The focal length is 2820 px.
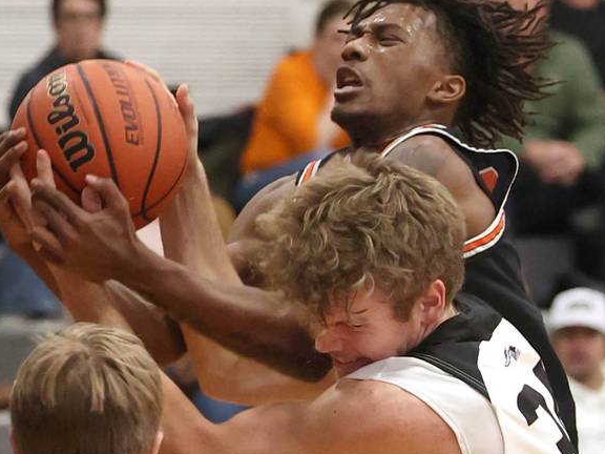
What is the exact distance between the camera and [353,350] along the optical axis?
16.7 ft

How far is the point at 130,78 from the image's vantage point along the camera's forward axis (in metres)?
5.67

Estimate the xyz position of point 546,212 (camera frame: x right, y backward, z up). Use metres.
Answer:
(1.24, -14.29, 0.07)

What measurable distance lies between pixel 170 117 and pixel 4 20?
29.4 feet

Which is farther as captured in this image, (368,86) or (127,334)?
(368,86)

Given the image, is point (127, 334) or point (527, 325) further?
point (527, 325)

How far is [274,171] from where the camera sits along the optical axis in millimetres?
12820

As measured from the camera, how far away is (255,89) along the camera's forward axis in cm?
1509

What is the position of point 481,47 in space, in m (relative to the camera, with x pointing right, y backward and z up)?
(0.39, -6.21, 0.39)

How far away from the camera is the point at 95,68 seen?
18.5ft

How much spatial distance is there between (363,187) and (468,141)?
144cm

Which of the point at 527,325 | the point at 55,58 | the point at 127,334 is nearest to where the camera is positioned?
the point at 127,334

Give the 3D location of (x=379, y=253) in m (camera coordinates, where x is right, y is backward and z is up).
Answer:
(0.13, -4.81, -0.05)

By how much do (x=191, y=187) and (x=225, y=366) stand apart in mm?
381

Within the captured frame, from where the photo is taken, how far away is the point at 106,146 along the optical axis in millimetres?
5369

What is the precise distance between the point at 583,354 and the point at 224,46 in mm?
3450

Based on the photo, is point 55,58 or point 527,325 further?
point 55,58

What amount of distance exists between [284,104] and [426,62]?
710 cm

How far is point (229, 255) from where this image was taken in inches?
249

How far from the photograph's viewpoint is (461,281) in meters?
5.03

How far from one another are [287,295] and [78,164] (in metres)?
0.52

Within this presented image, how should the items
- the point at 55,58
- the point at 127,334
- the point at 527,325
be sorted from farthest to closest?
the point at 55,58 → the point at 527,325 → the point at 127,334

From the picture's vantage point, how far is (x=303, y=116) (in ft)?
42.6
